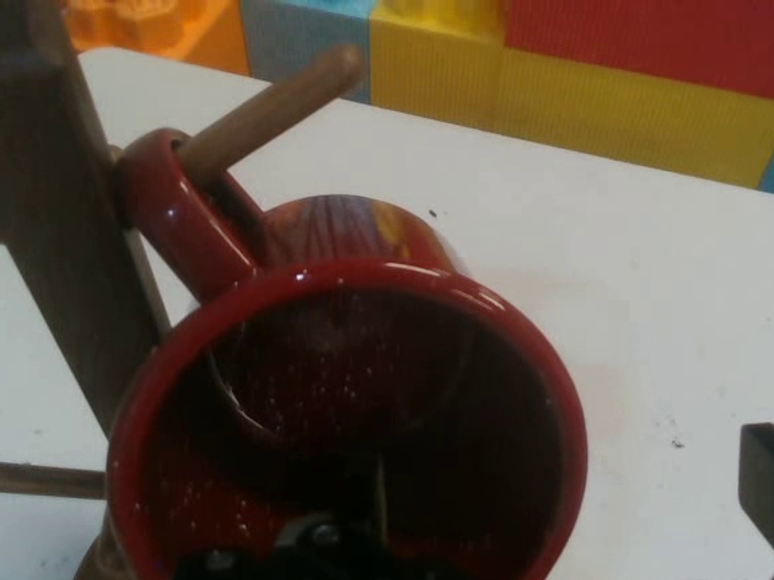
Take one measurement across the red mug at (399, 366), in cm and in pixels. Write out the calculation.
True size ≈ 8.1 cm
Edges: (144, 366), (564, 366)
Apparent size = 564 − 144 = 420 px
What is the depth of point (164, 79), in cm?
66.2
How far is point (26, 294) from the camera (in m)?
0.519
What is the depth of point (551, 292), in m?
0.535
